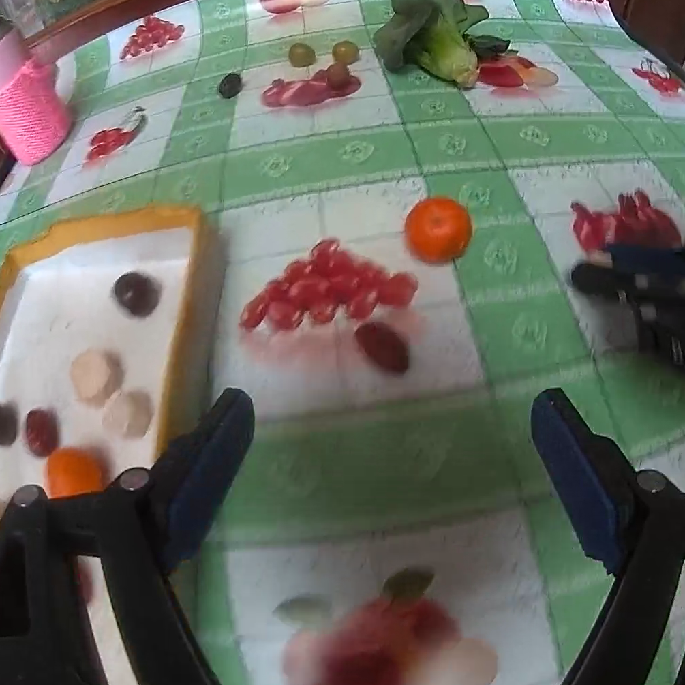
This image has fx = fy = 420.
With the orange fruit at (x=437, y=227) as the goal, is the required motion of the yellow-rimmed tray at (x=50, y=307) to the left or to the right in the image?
right

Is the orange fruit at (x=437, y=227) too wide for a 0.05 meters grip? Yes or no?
No.

